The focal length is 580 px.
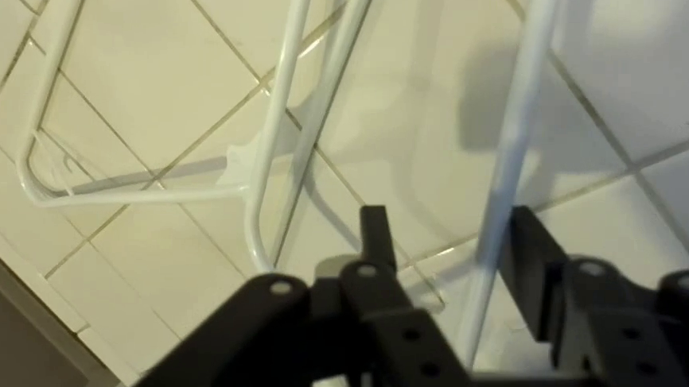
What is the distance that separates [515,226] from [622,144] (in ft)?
0.26

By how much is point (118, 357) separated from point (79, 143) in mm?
226

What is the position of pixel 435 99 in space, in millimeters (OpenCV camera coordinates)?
(37, -38, 235)

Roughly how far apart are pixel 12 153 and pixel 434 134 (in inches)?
12.16

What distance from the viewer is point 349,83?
24.9 centimetres

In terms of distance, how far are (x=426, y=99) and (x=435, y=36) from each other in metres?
0.03

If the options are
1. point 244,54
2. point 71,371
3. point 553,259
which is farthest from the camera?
point 71,371

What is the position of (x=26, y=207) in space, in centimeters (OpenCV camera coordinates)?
(-23.5, 1.0, 43.1)

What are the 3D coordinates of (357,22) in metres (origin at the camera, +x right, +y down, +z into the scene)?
(0.005, -0.069, 0.232)

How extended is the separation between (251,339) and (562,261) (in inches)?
2.88

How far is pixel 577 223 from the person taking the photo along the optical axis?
23.7cm

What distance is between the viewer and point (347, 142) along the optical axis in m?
0.27

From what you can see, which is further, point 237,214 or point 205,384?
point 237,214

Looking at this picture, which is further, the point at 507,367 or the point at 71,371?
the point at 71,371

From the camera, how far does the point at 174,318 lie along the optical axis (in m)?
0.42

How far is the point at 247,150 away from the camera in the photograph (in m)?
0.30

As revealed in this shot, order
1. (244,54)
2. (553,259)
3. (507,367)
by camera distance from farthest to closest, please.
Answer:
(507,367)
(244,54)
(553,259)

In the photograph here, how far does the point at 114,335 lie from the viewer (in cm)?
48.4

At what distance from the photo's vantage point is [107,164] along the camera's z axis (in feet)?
1.18

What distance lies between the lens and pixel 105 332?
48.8 centimetres

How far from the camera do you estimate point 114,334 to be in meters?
0.48

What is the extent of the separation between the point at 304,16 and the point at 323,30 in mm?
10

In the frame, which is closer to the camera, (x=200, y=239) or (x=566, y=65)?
(x=566, y=65)
